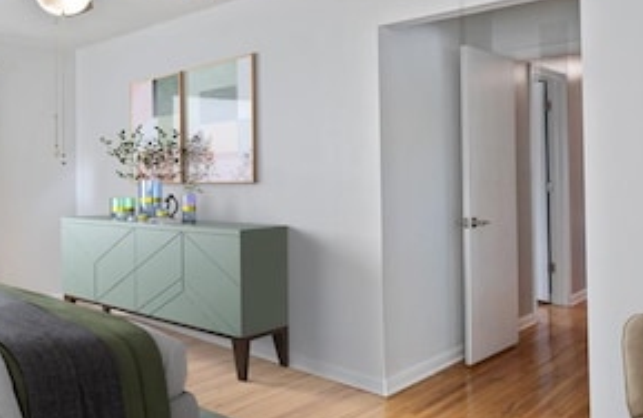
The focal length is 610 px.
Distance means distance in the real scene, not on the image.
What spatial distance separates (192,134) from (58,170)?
5.55ft

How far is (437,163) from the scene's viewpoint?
4104mm

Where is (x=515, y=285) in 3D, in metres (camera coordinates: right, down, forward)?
(1.28, 0.52, 4.73)

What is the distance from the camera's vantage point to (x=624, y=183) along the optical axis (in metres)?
2.93

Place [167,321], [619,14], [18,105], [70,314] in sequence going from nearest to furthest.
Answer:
1. [70,314]
2. [619,14]
3. [167,321]
4. [18,105]

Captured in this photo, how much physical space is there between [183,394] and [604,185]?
201 centimetres

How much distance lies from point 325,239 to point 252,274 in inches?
20.5

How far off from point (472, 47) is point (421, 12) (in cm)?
90

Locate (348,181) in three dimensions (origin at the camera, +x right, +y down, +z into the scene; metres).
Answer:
(0.12, -0.17, 3.76)

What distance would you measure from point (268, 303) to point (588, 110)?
1973 mm

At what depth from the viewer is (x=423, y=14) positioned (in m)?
3.40

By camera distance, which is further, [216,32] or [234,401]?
[216,32]

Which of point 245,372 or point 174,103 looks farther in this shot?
point 174,103

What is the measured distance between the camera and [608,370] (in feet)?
9.85

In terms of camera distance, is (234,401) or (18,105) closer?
(234,401)

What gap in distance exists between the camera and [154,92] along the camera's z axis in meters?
4.76

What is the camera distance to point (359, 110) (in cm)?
369

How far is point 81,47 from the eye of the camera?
5.35 meters

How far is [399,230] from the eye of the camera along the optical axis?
3.78 meters

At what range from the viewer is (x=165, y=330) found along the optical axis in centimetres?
477

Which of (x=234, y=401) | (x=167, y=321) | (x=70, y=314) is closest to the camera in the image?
(x=70, y=314)

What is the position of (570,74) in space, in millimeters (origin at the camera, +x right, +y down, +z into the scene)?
(2168, -1251, 6170)

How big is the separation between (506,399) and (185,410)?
205cm
